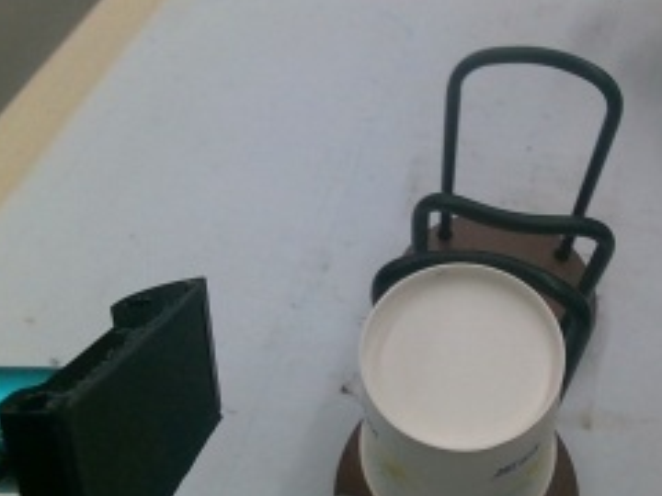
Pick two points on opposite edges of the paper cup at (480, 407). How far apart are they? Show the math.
Actual span ≈ 4.9 cm
Edge pixels: (365, 407), (555, 407)
Span in the image = 555 - 365 = 190 px
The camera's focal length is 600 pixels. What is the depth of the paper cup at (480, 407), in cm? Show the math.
Distance = focal length · actual span / span in the image = 600 · 4.9 / 190 = 15.5 cm
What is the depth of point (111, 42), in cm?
45.6
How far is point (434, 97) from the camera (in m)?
0.40
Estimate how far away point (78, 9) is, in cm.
146.9
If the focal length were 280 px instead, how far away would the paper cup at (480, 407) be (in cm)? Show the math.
Distance = focal length · actual span / span in the image = 280 · 4.9 / 190 = 7.2 cm
